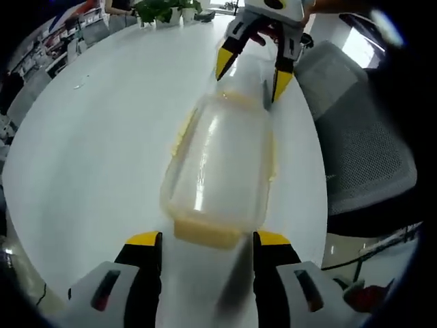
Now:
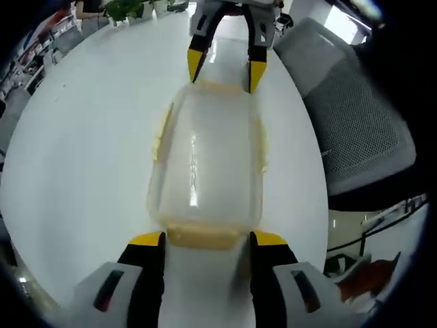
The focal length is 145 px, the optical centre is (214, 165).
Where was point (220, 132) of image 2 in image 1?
[236, 139]
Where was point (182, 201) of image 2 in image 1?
[193, 195]
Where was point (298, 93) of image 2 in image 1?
[310, 114]
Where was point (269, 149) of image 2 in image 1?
[278, 161]
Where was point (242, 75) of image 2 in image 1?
[261, 91]
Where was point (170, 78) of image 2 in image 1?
[195, 83]
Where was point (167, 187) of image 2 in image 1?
[181, 180]
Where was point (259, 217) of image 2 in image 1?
[261, 221]
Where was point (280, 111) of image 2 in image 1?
[292, 128]
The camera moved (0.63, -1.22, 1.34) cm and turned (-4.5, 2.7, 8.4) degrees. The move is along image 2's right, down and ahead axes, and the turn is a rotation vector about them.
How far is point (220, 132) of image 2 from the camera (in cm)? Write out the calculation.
In image 1: (236, 139)
Lens distortion: small
With the camera's turn undone = (236, 139) rotated by (4.5, -2.7, -8.4) degrees = (224, 125)
Shift in y = 125 - 132 = -7 px, too small to triangulate
Depth ≈ 16.7 cm
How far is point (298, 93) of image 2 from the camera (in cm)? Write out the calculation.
In image 1: (310, 114)
Lens distortion: too large to triangulate
Depth ≈ 21.9 cm
